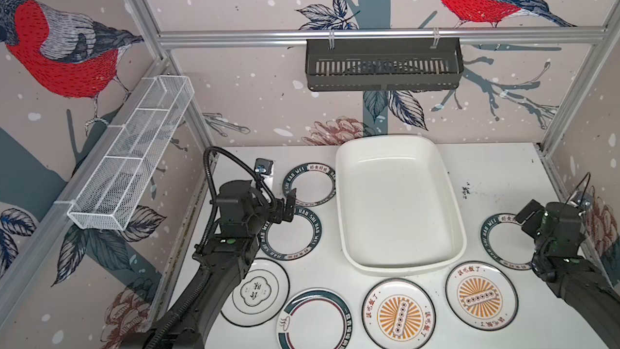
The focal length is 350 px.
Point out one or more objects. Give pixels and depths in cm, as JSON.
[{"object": "horizontal aluminium frame bar", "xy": [431, 37], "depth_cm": 92.2}, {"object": "black wire shelf basket", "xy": [351, 64], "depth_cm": 95.7}, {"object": "white plastic bin", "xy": [400, 211], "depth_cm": 105.3}]
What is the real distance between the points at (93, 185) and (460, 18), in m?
0.94
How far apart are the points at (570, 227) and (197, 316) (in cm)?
63.4
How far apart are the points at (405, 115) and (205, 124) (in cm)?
68.1
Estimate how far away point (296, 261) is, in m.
0.94
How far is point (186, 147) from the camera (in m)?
1.15
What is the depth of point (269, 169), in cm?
73.5
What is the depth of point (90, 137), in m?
0.75
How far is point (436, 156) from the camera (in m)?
1.11
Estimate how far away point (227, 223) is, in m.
0.65
